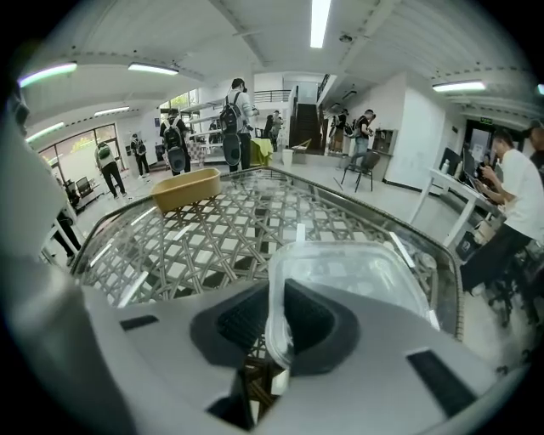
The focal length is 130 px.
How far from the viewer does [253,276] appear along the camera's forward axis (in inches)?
5.36

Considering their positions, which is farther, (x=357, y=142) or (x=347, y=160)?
(x=347, y=160)

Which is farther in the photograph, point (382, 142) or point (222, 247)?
point (382, 142)

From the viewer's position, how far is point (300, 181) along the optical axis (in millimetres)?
370

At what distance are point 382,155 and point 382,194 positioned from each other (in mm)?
1244

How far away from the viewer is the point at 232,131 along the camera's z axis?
1.562 meters

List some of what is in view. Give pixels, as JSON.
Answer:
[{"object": "clear plastic container", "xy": [360, 270]}]

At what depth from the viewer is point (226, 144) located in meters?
1.669

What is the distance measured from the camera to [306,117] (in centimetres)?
542.4

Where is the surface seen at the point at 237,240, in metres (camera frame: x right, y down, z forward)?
(-0.060, 0.037, 0.184)

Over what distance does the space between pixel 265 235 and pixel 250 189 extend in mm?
187

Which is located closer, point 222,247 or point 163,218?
point 222,247

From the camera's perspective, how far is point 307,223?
0.709ft

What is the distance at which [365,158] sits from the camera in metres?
1.925

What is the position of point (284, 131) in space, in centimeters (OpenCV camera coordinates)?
(26.8, -349.4, 474.9)

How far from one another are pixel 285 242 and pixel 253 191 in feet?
0.627

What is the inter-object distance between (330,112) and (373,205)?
6229mm

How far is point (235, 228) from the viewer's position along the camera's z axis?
0.672 ft
